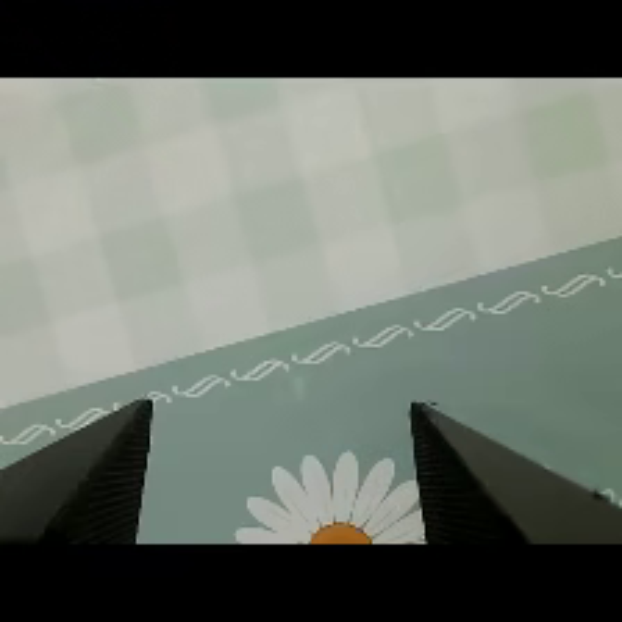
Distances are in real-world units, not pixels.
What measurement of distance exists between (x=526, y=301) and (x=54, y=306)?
0.848 ft

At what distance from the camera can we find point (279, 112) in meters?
0.356

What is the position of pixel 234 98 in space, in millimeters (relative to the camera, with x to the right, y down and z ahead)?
(-30, -120, 357)

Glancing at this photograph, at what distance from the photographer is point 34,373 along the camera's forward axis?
37.7 cm

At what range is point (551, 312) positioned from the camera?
355 millimetres

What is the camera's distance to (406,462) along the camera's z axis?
1.196 feet

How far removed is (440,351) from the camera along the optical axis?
1.182 ft

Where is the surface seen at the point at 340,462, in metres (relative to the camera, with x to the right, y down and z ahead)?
(0.028, 0.078, 0.368)

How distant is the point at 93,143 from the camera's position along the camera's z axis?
1.194 ft

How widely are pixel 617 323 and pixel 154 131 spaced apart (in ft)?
0.880

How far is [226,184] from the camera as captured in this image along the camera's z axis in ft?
1.186

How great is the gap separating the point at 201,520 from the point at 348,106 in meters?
0.241

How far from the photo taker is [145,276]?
368 millimetres

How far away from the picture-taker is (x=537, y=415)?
0.359m

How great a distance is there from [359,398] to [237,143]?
15.4cm

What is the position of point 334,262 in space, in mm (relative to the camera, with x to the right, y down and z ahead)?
(24, -32, 361)

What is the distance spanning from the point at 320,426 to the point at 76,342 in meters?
0.144

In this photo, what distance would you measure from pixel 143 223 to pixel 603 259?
0.247 metres
